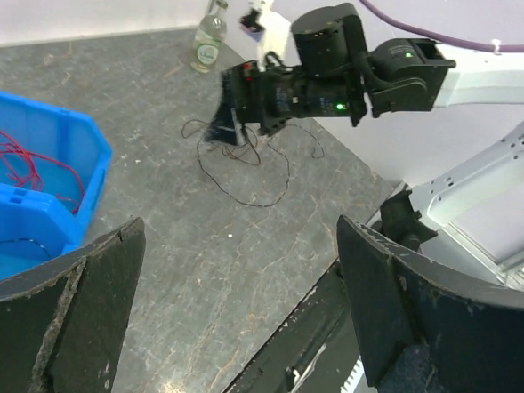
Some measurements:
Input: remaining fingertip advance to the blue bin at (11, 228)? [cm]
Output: 12.5 centimeters along the approach axis.
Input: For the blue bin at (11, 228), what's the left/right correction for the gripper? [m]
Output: Just about 0.253 meters to the left.
